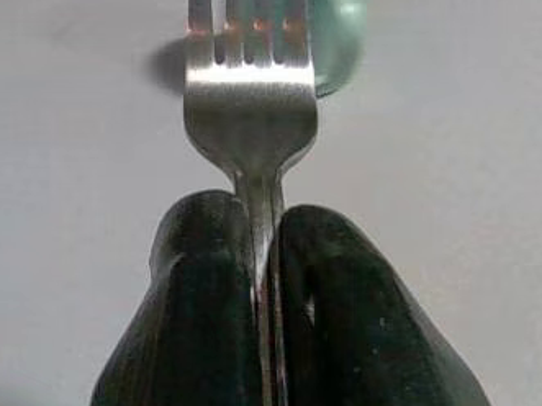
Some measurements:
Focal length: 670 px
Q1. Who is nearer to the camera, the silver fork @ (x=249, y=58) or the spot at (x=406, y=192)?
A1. I'd say the silver fork @ (x=249, y=58).

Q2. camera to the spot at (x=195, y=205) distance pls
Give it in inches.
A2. 3.6 inches, roughly.

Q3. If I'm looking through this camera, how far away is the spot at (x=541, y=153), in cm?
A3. The camera is 31.6 centimetres from the spot at (x=541, y=153).

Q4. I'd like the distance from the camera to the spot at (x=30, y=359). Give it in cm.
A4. I'd estimate 19.3 centimetres.

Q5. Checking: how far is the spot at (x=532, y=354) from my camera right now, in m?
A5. 0.220 metres, roughly.

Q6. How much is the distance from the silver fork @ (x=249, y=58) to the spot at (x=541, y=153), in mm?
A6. About 225 millimetres apart.

